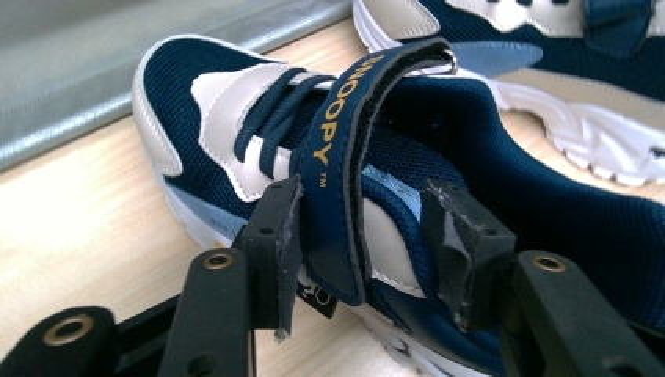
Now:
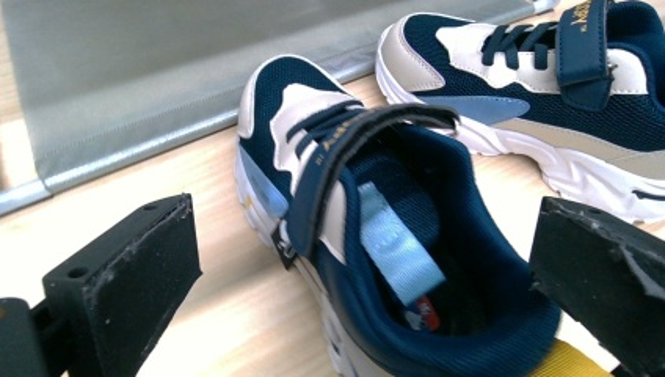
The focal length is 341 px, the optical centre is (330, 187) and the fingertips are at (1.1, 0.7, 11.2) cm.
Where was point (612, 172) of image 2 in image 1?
[631, 128]
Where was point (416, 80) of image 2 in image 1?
[403, 24]
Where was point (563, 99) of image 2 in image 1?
[586, 43]
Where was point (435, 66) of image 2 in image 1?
[427, 5]
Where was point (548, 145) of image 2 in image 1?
[558, 99]
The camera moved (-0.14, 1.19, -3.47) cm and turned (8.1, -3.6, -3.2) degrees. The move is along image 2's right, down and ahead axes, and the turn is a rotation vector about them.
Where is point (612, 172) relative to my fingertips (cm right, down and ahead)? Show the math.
Match in image 1: (631, 128)
Lens distortion: small
Corrected for the turn = (631, 128) rotated by (-8.1, 3.6, 3.2) degrees = (669, 193)
Shift in x = 669 - 612 = 57 px
Pixels from centre = 669 - 330 = 339 px
Depth = (focal length * move right - pixels from centre * move ahead) / shift = (341 * (-0.14) - 339 * (-3.47)) / 57 = (-47.74 - (-1176.33)) / 57 = 1128.59 / 57 = 19.8 cm
Right of the camera ≈ 16.6 cm
Down from the camera ≈ -0.9 cm
From the fingertips = (right, down, depth) - fingertips = (16.6, -0.9, 19.8) - (1.1, 0.7, 11.2) = (15.5, -1.6, 8.6) cm
Between the fingers? no
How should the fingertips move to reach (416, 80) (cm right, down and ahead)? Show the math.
Match in image 1: (403, 24)
Lens distortion: small
Corrected for the turn = (403, 24) rotated by (-8.1, 3.6, 3.2) degrees = (429, 82)
Shift in x = 429 - 416 = 13 px
Pixels from centre = 429 - 330 = 99 px
Depth = (focal length * move right - pixels from centre * move ahead) / shift = (341 * (-0.14) - 99 * (-3.47)) / 13 = (-47.74 - (-343.53)) / 13 = 295.79 / 13 = 22.8 cm
Right of the camera = (x - centre x) * depth / focal length = (416 - 330) * 22.8 / 341 = 5.8 cm
Down from the camera = (y - centre y) * depth / focal length = (80 - 187) * 22.8 / 341 = -7.2 cm
From the fingertips = (right, down, depth) - fingertips = (5.8, -7.2, 22.8) - (1.1, 0.7, 11.2) = (4.7, -7.9, 11.6) cm
Between the fingers? no
